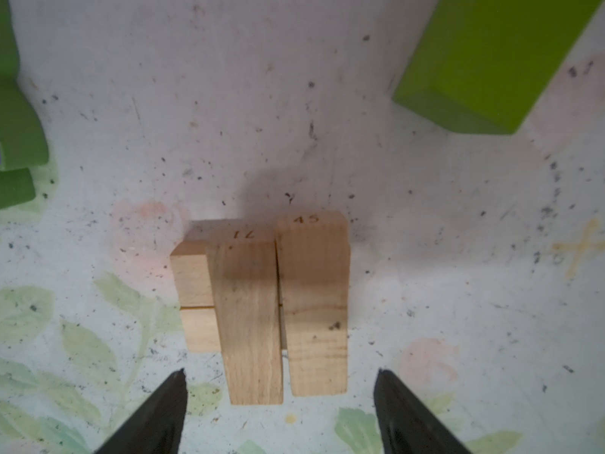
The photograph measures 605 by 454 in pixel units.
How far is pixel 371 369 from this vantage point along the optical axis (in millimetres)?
146

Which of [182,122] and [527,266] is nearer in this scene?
[182,122]

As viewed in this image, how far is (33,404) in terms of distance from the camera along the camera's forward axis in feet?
0.461

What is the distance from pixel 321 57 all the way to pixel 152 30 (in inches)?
2.37

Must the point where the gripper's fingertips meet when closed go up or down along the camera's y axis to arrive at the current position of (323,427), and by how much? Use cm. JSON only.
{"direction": "down", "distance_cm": 6.6}

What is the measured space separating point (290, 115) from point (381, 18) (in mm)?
42

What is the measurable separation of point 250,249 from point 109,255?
0.079 m

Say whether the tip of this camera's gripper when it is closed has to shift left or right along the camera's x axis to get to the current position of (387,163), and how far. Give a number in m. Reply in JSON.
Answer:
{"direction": "right", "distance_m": 0.043}

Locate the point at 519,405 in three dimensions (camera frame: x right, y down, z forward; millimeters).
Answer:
(132, 102, 162)

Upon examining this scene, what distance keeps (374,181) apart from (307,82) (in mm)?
46

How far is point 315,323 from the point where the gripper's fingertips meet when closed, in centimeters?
2.5

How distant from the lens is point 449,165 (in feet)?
0.366

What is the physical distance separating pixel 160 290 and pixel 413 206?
126mm

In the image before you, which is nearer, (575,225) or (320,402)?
(575,225)

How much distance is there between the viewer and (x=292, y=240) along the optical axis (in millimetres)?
87

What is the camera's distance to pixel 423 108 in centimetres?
9.5

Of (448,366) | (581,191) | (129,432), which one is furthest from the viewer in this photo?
(448,366)

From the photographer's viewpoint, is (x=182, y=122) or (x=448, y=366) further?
(x=448, y=366)

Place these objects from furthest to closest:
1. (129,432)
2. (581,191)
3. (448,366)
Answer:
(448,366) > (581,191) > (129,432)

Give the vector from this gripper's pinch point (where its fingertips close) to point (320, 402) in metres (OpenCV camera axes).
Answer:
(0.020, 0.045, 0.061)

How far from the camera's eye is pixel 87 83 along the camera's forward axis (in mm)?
91

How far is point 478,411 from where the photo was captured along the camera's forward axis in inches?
6.38

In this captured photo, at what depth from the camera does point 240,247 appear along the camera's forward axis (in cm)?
8.7

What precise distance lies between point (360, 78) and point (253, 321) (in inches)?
3.72

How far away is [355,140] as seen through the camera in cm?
10.6

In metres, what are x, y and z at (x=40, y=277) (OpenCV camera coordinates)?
(-0.131, 0.023, 0.114)

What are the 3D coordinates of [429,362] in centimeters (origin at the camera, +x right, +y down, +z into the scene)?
(7.1, 7.2, 14.7)
